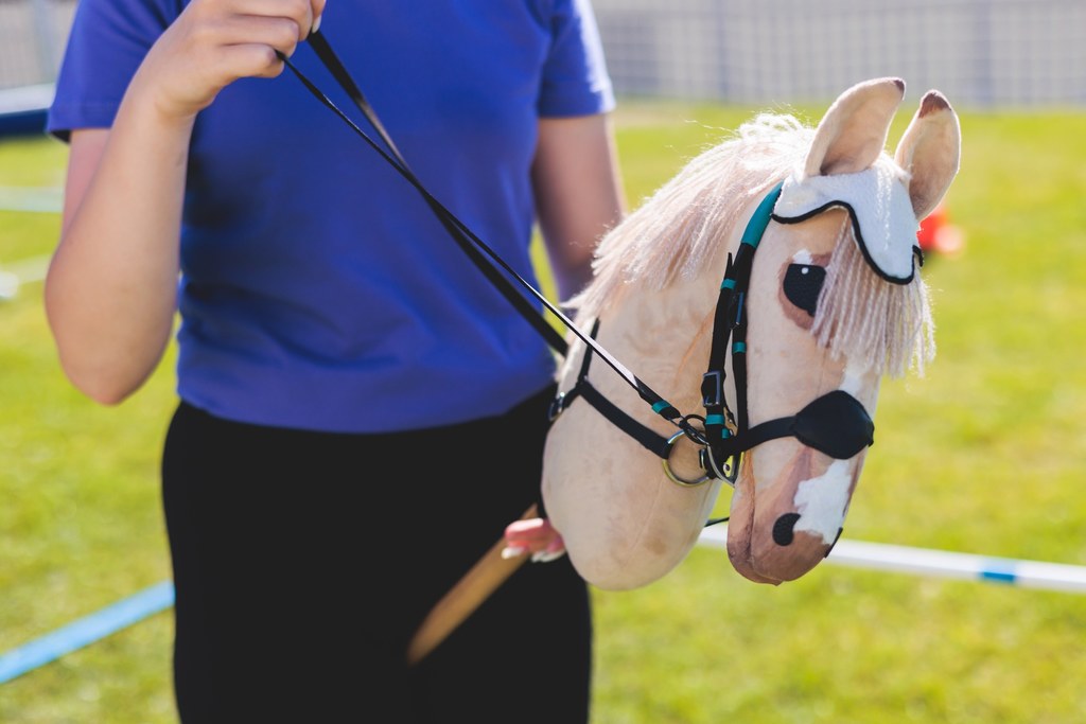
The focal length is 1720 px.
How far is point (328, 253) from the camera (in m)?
1.420
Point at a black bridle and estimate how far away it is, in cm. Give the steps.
Position in the image: (706, 430)
Edges: (280, 56), (850, 456)
Size in the image = √((850 - 280)² + (456 - 56)²) = 696 px
Actual size ≈ 47.8 cm
Depth = focal length · actual size / size in the image = 1720 · 47.8 / 696 = 118.1 cm
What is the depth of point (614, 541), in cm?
130.6
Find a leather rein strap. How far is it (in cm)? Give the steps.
Position in the image: (465, 232)
Edges: (285, 56), (677, 424)
Size in the image = √((677 - 285)² + (424 - 56)²) = 538 px
Actual size ≈ 41.3 cm
Depth = focal length · actual size / size in the image = 1720 · 41.3 / 538 = 132.0 cm
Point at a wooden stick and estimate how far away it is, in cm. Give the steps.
Position in the image: (465, 597)
Edges: (407, 663), (538, 513)
Size in the image = √((538 - 407)² + (663 - 513)²) = 199 px
Actual size ≈ 17.0 cm
Depth = focal length · actual size / size in the image = 1720 · 17.0 / 199 = 146.9 cm
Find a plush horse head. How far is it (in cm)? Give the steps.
Position in the image: (785, 348)
Edges: (602, 586), (903, 83)
Size in the image = √((903 - 602)² + (586 - 83)²) = 586 px
Actual size ≈ 39.9 cm
Depth = focal length · actual size / size in the image = 1720 · 39.9 / 586 = 117.1 cm
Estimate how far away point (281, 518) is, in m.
1.450
